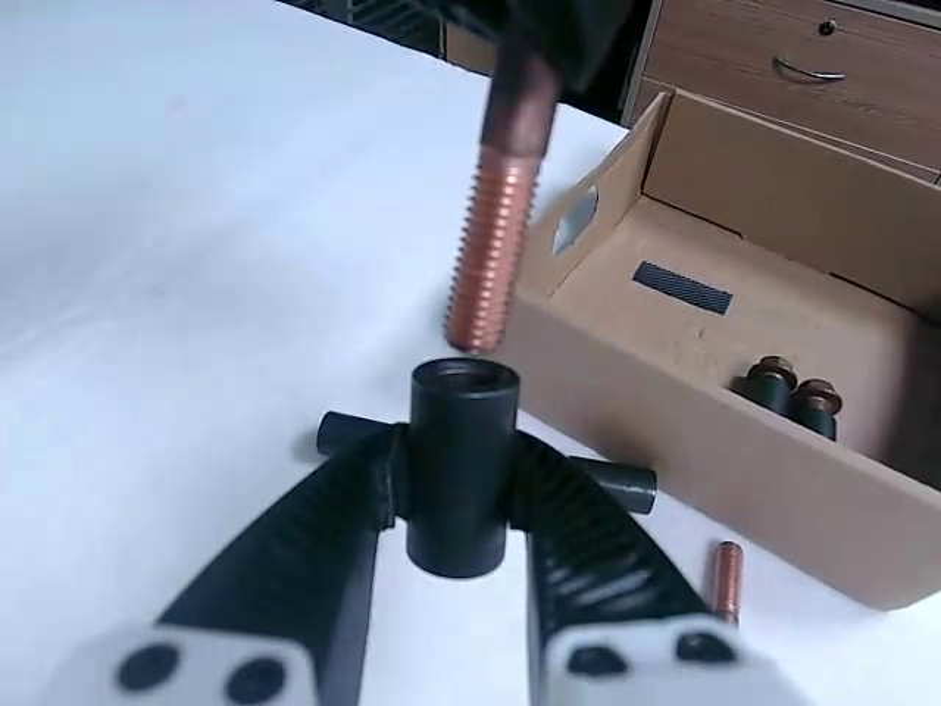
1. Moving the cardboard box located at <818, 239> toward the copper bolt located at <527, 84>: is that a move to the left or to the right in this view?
Left
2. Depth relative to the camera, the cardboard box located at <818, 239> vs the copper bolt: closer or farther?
Farther
